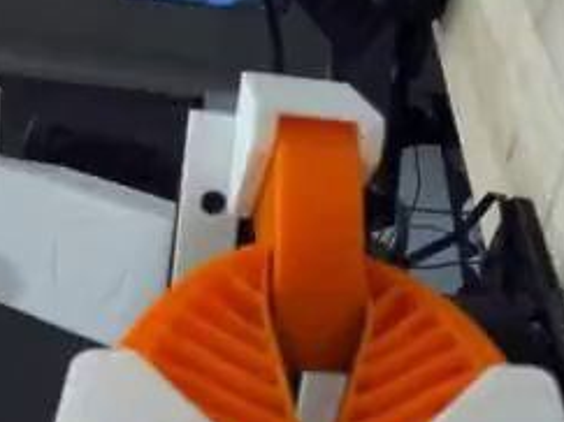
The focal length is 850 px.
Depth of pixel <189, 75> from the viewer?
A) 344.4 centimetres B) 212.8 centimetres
A) 344.4 centimetres
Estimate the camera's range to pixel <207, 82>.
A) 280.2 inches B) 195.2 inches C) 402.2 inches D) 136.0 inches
D) 136.0 inches
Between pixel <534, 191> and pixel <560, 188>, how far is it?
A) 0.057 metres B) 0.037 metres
B) 0.037 metres
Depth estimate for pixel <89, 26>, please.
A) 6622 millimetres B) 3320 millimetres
B) 3320 millimetres
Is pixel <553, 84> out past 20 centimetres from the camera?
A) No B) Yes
B) Yes
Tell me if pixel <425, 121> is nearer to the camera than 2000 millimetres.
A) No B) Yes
B) Yes
